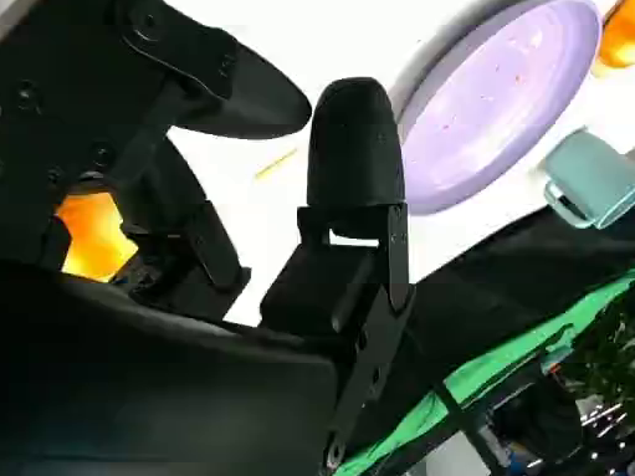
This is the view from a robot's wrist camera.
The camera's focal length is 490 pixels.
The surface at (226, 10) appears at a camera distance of 208 mm.
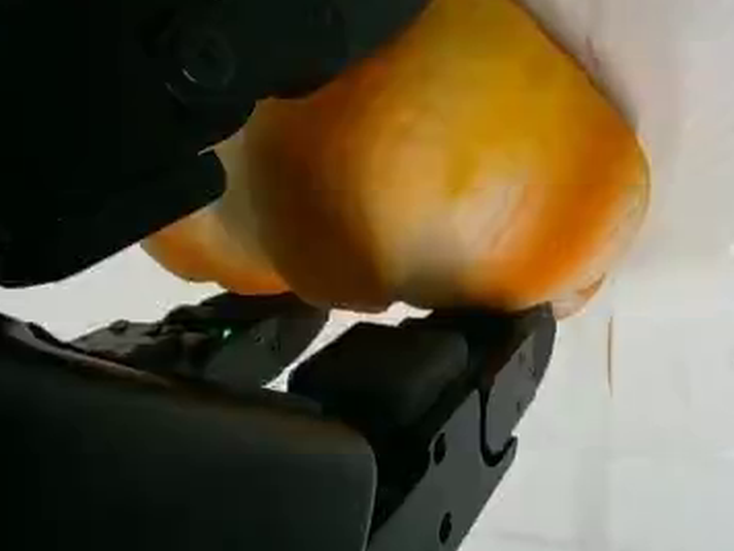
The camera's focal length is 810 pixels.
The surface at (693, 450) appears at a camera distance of 239 mm.
